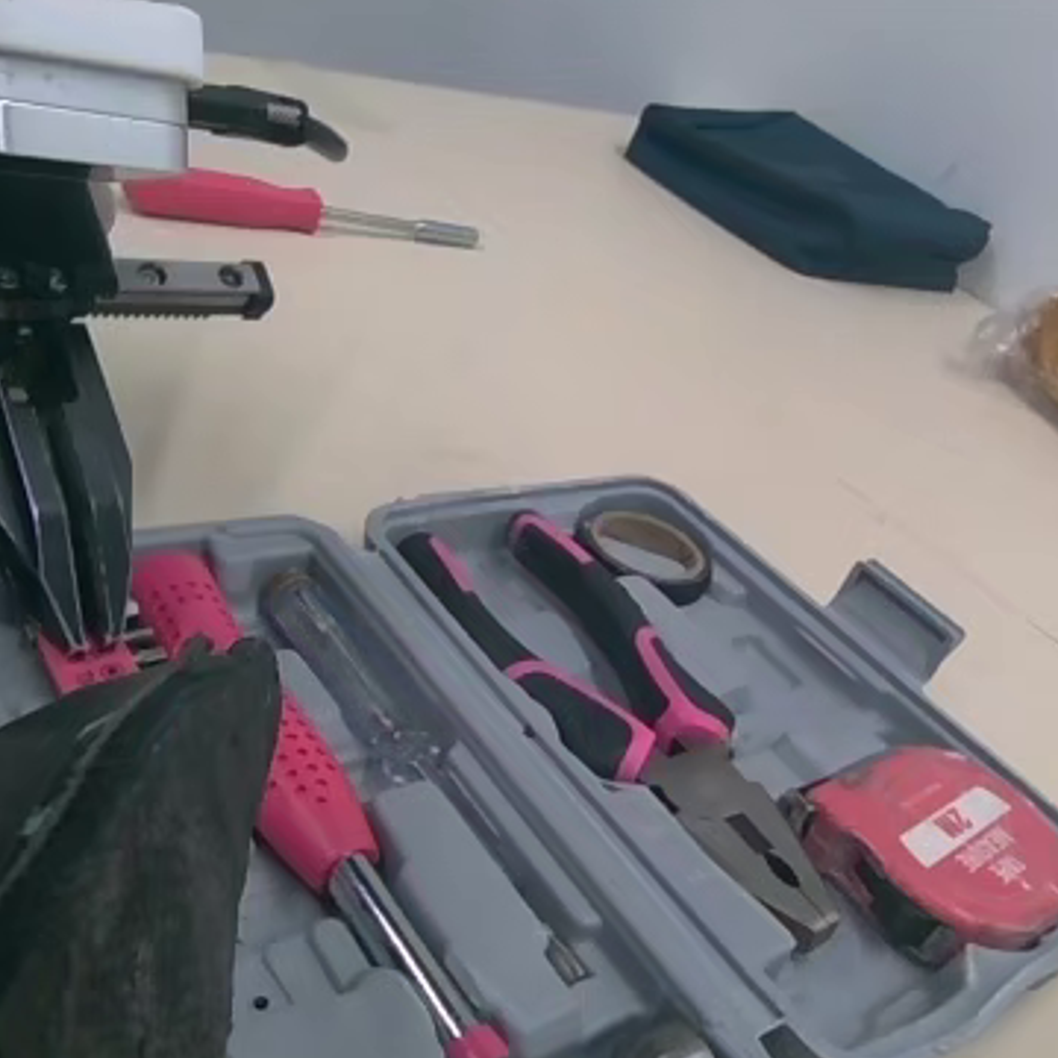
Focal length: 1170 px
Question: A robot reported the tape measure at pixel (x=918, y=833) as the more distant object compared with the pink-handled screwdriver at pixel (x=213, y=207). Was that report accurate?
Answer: no

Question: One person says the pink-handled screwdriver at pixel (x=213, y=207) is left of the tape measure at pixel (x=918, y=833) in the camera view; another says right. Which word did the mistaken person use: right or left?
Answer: right

